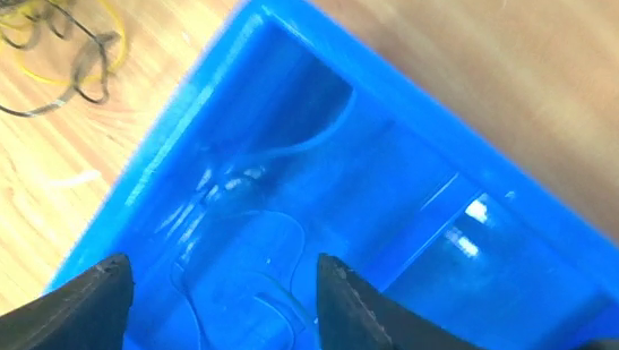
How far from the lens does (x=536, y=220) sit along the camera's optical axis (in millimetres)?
137

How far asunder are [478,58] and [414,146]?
0.044 meters

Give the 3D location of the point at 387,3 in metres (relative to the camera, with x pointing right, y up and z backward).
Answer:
(0.032, 0.073, -0.219)

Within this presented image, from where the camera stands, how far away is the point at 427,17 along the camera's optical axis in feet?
0.715

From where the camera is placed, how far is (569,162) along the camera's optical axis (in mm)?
216

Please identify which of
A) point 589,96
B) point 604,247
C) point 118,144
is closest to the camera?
point 604,247

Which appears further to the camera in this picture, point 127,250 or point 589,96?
point 589,96

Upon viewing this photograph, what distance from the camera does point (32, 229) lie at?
262 mm

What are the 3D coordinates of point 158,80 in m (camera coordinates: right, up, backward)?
(-0.076, 0.047, -0.239)

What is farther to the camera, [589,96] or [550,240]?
[589,96]

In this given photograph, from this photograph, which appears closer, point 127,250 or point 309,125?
point 127,250

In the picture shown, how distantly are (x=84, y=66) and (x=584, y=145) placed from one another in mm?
234

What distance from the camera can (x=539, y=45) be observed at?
213 mm

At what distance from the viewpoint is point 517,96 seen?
0.216m

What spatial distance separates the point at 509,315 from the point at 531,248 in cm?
3.1

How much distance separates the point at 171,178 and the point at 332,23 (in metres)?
0.077

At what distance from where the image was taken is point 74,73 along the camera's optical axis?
246mm

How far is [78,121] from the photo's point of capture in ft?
0.817

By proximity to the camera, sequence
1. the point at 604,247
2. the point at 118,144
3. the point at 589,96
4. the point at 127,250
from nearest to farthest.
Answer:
the point at 604,247 < the point at 127,250 < the point at 589,96 < the point at 118,144

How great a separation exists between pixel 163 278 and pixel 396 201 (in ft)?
0.407

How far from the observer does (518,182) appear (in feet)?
0.452

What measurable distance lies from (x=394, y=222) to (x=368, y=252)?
18 mm

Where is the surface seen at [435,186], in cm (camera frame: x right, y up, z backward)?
(5.3, -0.5, -21.9)
